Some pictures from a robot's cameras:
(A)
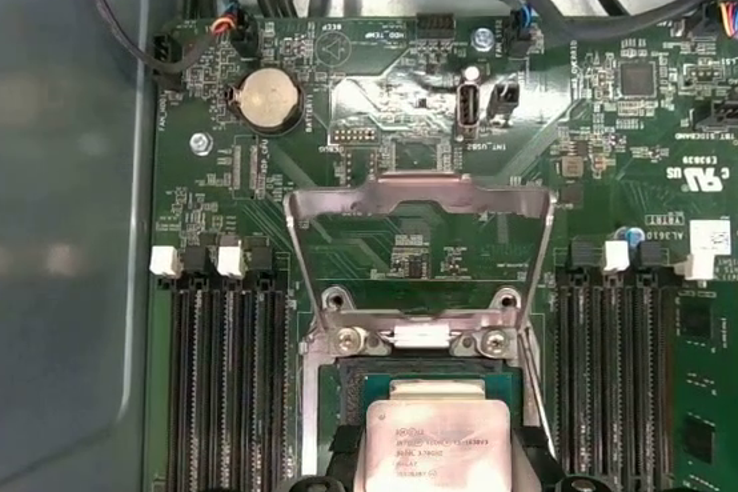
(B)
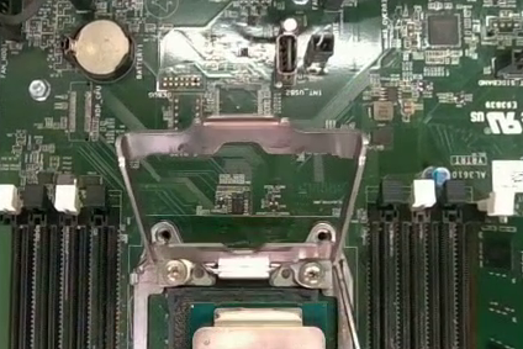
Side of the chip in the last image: right.
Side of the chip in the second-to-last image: right.
